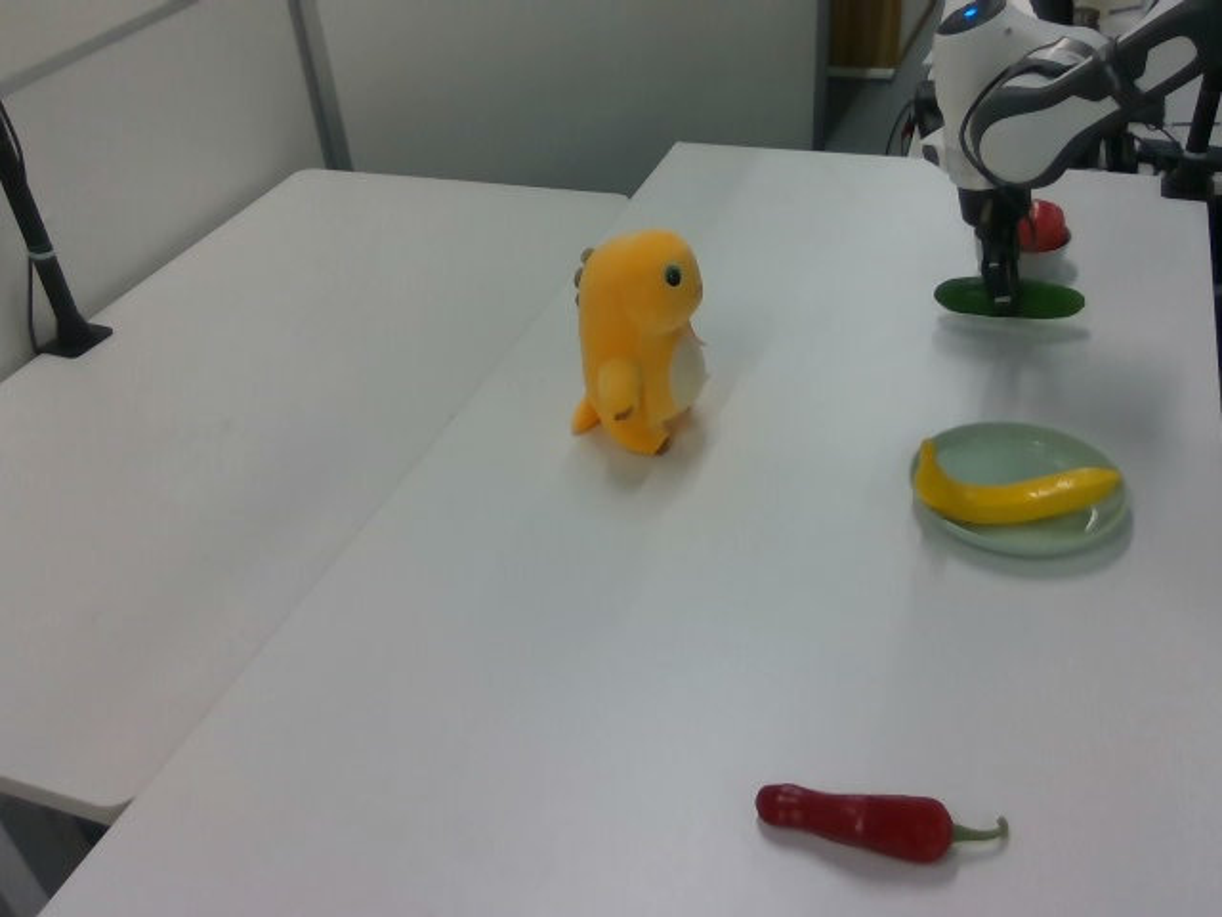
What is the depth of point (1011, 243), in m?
1.304
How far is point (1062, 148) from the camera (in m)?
1.064
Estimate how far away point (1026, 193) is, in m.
1.262
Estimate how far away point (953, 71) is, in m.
1.162
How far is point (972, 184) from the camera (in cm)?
124.2
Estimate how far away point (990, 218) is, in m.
1.270
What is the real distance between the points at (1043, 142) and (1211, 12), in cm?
17.0
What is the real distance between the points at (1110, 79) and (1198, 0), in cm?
8.8
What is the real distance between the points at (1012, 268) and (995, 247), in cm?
4.4
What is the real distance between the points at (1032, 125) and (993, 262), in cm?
23.9
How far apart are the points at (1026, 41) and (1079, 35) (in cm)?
5.0
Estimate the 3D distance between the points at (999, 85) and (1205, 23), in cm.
23.8
